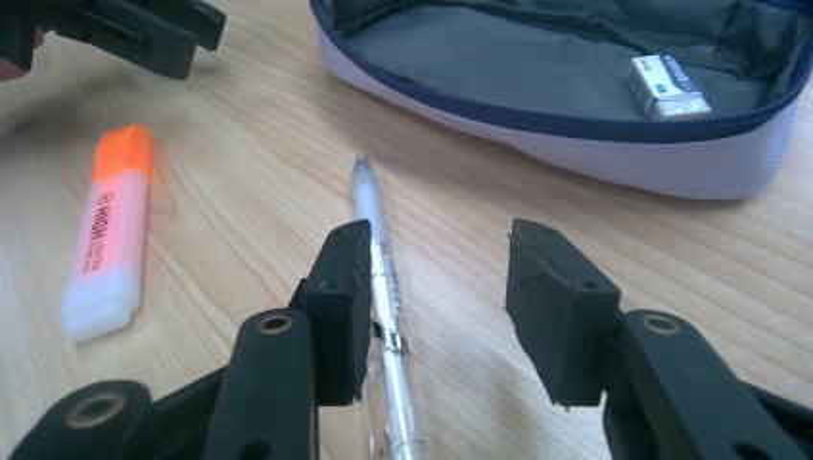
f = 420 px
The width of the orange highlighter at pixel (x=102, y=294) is 2.5cm.
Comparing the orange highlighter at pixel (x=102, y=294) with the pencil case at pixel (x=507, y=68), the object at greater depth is the pencil case.
